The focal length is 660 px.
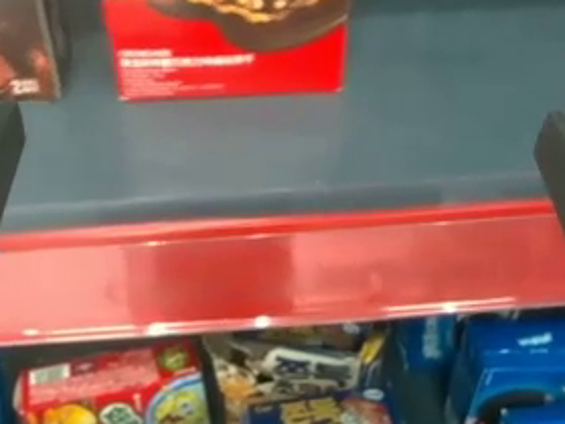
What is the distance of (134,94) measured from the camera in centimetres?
27.3

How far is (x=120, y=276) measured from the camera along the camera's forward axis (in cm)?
23.7

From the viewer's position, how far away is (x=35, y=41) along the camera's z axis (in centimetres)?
25.1

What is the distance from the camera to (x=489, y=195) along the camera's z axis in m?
0.247

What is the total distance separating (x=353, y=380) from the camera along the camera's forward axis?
1.673 ft

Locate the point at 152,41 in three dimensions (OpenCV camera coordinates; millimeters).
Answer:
(-52, -67, 258)

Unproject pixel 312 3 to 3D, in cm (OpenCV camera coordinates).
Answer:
(1.1, -8.1, 25.5)

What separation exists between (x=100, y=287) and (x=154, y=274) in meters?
0.020

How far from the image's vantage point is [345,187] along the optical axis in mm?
240

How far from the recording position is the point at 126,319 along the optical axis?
0.246m

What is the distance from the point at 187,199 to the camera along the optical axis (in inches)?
9.29

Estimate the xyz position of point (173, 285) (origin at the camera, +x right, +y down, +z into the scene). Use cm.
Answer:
(-4.0, 2.6, 24.1)

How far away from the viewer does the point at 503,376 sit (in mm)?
529
